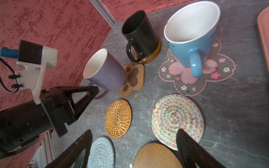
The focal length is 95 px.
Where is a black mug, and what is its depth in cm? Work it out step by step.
Pixel: (139, 34)
Endpoints: (126, 46), (154, 31)
Apparent size = √((154 − 126)² + (46 − 31)²) = 32 px
Actual size ≈ 9.0 cm
Depth = focal length × actual size / apparent size = 95 × 9.0 / 32 = 26.7 cm
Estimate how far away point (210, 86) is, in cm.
19.8
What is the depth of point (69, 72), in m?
0.542
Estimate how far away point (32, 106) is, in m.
0.151
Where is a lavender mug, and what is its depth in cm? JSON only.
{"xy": [104, 73], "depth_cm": 21.7}
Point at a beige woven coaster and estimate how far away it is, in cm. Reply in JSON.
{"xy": [177, 119], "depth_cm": 20.2}
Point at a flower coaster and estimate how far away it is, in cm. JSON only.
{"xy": [218, 69], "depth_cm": 19.9}
